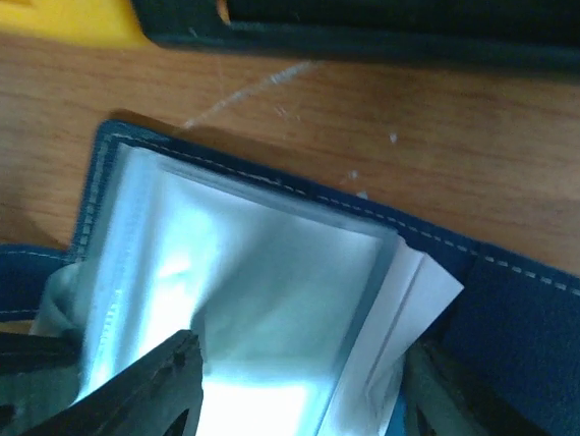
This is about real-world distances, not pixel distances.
**Question:** need distance the spot at pixel column 248, row 113 to the spot at pixel column 558, row 32
**Answer:** 68 mm

**Question:** need distance the spot at pixel column 22, row 197 to the spot at pixel column 99, row 269
**Answer:** 32 mm

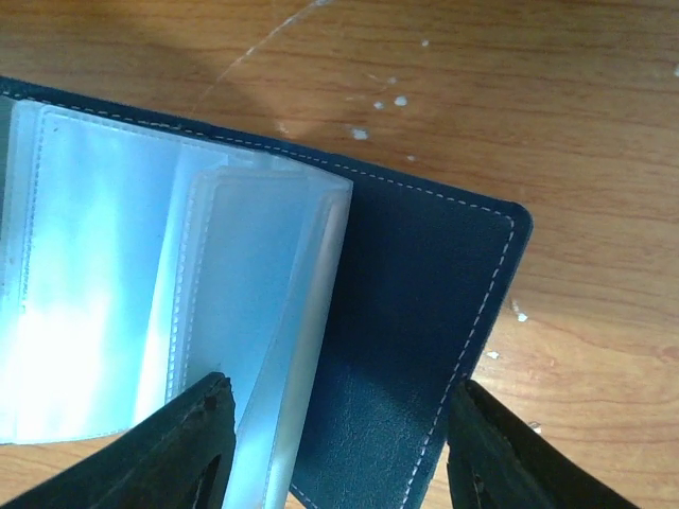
**Question:** need distance the spot at pixel column 523, row 165 to the spot at pixel column 609, row 192
**Answer:** 26 mm

**Question:** need distance the spot at pixel column 398, row 20 to the spot at pixel column 198, row 296
**Answer:** 95 mm

